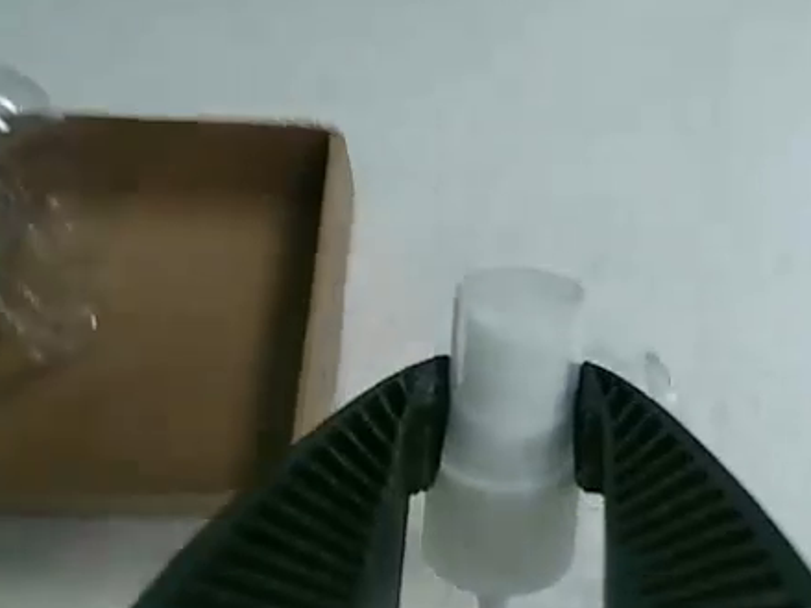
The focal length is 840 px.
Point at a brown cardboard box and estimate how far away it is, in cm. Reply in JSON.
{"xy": [213, 226], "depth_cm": 40.3}
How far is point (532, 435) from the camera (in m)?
0.13
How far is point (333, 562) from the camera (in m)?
0.09
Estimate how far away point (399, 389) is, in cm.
12.7
